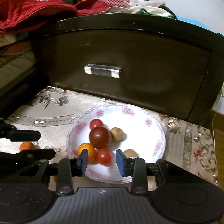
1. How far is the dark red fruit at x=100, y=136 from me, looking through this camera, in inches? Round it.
The depth is 8 in.
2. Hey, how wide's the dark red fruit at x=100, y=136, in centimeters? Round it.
4 cm wide.
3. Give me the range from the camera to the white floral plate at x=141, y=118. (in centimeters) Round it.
It's 26 cm away.
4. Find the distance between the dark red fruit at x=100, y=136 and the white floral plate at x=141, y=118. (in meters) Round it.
0.11 m
